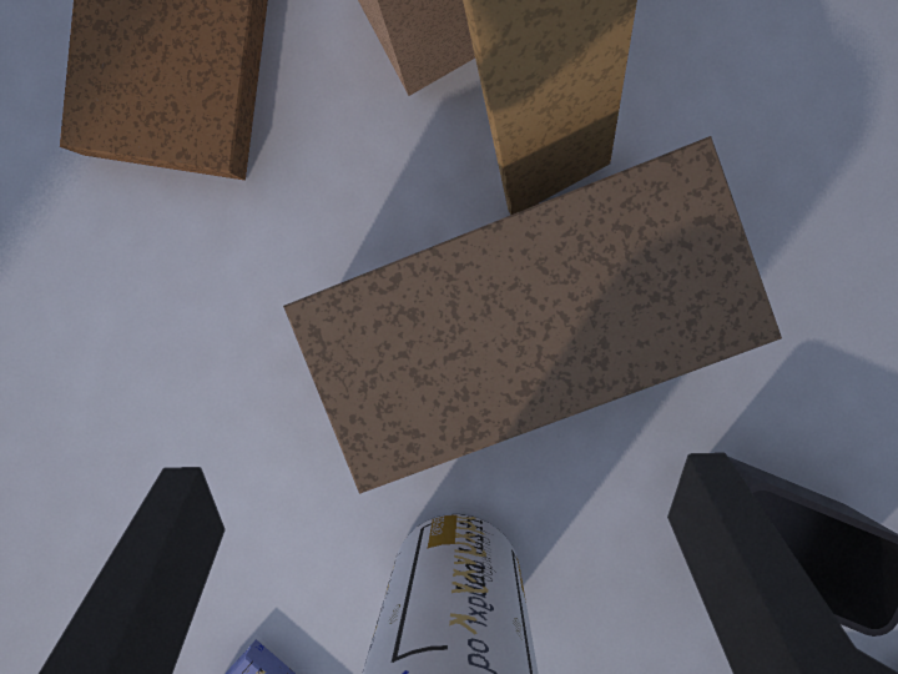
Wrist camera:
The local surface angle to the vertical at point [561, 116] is 19°.
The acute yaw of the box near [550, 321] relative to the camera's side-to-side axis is 21°.
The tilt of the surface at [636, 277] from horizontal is 0°.
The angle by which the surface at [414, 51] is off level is 90°.
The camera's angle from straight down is 5°.
